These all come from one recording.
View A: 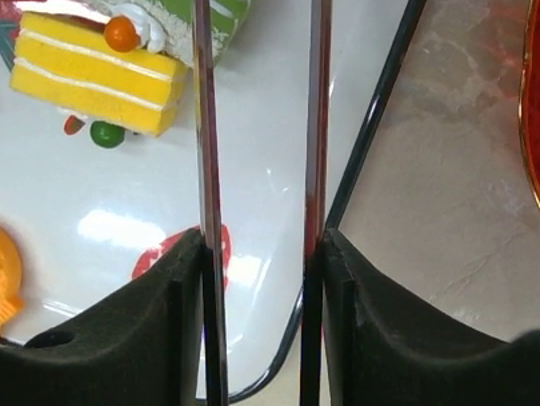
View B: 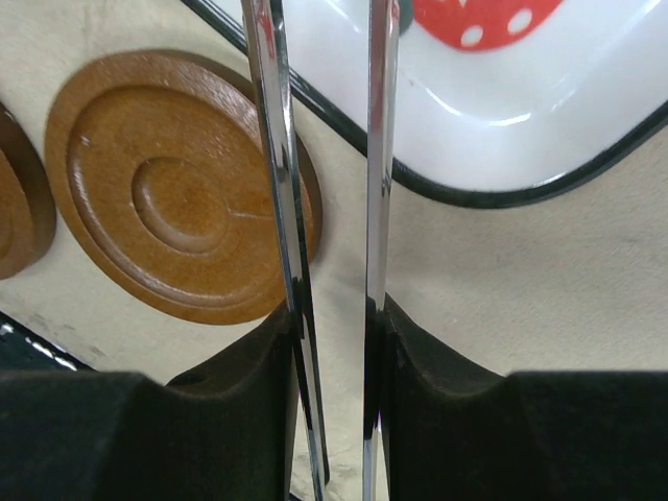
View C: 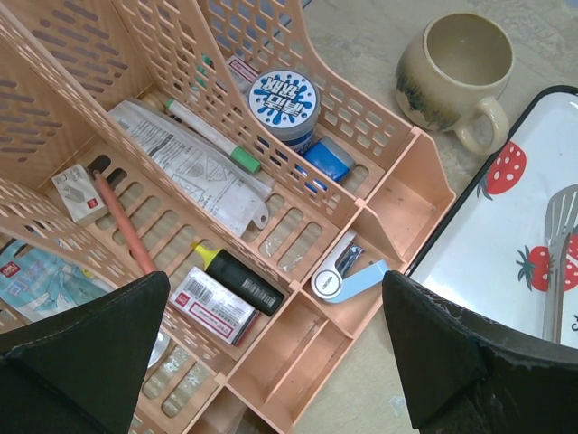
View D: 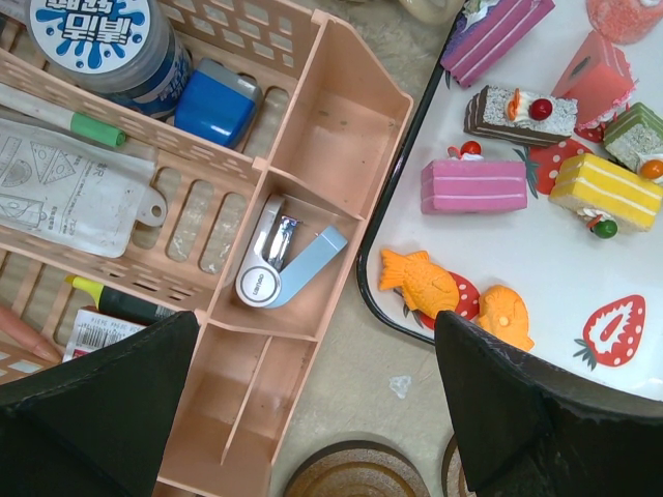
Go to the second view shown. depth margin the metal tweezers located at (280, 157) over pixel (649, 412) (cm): 5
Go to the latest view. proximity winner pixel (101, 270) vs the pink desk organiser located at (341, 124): pixel (101, 270)
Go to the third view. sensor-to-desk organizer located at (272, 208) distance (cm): 36
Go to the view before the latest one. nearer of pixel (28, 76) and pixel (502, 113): pixel (28, 76)
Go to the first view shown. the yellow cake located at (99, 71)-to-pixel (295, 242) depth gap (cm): 5
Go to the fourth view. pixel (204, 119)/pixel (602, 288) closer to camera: pixel (204, 119)
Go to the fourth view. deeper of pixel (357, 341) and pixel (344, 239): pixel (357, 341)
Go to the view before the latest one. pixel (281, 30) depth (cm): 30
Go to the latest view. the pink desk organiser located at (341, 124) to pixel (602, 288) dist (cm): 23
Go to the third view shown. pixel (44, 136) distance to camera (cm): 31
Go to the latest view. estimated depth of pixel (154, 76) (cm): 22
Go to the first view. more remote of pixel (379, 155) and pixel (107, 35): pixel (379, 155)
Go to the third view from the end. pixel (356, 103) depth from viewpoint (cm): 12
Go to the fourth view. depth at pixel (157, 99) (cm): 24
